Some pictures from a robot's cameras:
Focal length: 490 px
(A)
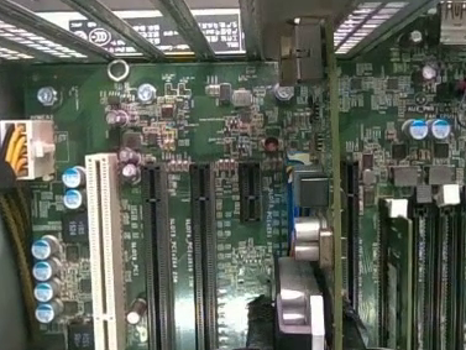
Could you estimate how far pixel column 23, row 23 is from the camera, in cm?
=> 13.6
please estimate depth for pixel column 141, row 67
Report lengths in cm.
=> 20.8
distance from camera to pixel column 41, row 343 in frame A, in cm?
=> 21.2
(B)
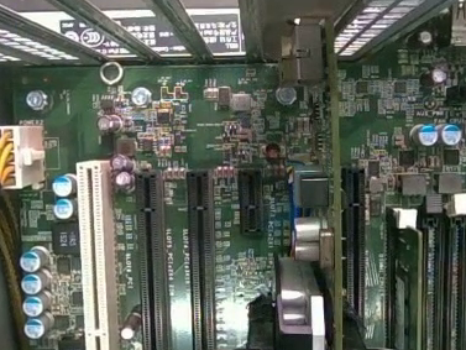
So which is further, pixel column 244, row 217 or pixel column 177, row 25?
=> pixel column 244, row 217
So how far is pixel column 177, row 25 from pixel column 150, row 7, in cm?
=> 2.2
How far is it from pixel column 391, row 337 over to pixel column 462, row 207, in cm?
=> 6.4
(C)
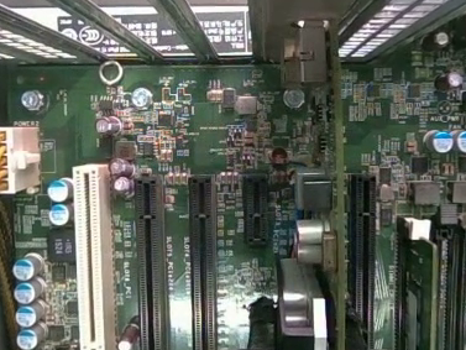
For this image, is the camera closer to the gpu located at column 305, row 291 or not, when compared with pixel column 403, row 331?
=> yep
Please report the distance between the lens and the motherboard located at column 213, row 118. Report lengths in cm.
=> 18.9
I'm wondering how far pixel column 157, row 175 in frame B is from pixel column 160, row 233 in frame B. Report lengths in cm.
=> 2.4
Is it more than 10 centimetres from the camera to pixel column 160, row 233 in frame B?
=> yep
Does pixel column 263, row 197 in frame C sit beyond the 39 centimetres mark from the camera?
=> nope
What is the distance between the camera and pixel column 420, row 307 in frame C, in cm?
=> 17.1
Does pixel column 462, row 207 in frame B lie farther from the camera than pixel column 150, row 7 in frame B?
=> yep
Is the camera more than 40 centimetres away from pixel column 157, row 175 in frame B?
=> nope
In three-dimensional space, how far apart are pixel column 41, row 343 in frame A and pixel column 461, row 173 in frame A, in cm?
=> 19.4
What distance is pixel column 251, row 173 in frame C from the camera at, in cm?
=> 18.8
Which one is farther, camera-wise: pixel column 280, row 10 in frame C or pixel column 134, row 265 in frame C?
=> pixel column 134, row 265 in frame C
